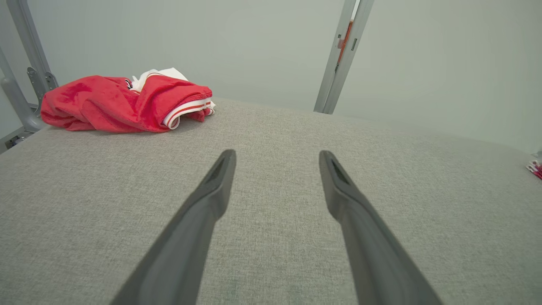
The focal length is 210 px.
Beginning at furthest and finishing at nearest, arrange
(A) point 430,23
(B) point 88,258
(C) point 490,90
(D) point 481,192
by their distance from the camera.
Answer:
(C) point 490,90
(A) point 430,23
(D) point 481,192
(B) point 88,258

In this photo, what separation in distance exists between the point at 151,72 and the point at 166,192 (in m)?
0.221

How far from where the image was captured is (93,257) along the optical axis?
0.514 ft

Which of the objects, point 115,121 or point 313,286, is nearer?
point 313,286

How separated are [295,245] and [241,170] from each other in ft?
0.351

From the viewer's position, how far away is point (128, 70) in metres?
0.702

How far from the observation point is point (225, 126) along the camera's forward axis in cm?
33.2

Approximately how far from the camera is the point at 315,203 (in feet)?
0.748

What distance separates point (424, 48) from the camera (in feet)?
2.060

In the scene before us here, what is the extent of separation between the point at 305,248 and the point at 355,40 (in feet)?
2.127

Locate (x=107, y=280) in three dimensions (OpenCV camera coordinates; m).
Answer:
(-0.122, 0.102, 0.148)

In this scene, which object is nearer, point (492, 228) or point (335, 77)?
point (492, 228)

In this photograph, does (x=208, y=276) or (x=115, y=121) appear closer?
(x=208, y=276)

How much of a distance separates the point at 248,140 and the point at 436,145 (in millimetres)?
374

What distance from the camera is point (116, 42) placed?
25.64 inches

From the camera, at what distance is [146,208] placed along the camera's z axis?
0.197 meters

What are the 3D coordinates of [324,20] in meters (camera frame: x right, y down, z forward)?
(0.157, -0.366, 0.598)

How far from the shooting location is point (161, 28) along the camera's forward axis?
625 millimetres

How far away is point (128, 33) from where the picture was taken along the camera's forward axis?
63.4 centimetres

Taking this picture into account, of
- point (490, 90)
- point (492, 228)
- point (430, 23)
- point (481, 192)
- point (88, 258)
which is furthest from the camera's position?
point (490, 90)

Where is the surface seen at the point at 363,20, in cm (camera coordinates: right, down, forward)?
(27.3, -36.6, 59.7)

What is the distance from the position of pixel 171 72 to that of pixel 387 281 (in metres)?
0.405

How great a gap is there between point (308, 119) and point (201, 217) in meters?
0.362
